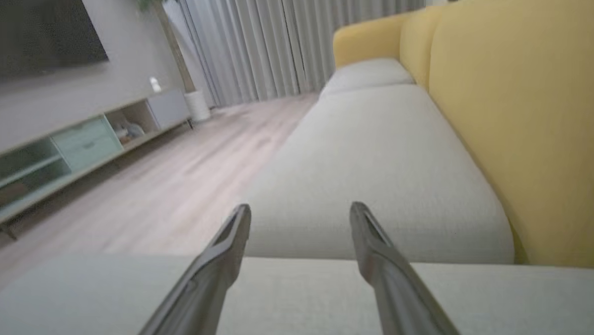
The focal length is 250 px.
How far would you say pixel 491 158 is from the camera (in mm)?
559

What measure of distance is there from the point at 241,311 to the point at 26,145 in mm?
2254

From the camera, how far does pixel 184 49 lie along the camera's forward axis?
349.0 centimetres

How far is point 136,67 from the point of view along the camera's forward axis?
2740 millimetres

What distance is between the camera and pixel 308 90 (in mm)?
3564

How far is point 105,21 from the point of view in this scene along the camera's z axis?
244.0 centimetres

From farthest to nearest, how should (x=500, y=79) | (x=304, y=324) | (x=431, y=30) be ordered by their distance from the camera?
(x=431, y=30), (x=500, y=79), (x=304, y=324)

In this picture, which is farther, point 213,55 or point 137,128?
point 213,55

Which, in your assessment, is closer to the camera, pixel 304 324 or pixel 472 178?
pixel 304 324

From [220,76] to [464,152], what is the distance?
3759 mm

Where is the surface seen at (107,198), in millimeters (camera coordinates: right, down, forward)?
(-1313, 213, 1682)

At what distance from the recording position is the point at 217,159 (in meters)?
1.904

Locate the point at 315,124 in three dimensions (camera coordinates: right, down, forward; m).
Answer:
(0.070, -0.157, 0.943)

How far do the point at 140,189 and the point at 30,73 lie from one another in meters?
1.178

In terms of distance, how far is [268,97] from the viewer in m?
3.738

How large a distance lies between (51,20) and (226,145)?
1.625 m

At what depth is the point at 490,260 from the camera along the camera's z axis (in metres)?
0.389

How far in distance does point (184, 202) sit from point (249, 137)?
0.956 meters

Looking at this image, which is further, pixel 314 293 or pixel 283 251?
pixel 283 251

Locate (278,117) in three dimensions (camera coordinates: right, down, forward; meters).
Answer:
(-0.193, -0.520, 2.661)

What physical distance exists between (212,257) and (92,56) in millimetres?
2947

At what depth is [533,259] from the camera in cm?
40.2

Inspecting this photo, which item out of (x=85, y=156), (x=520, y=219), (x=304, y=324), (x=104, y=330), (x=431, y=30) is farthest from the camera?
(x=85, y=156)
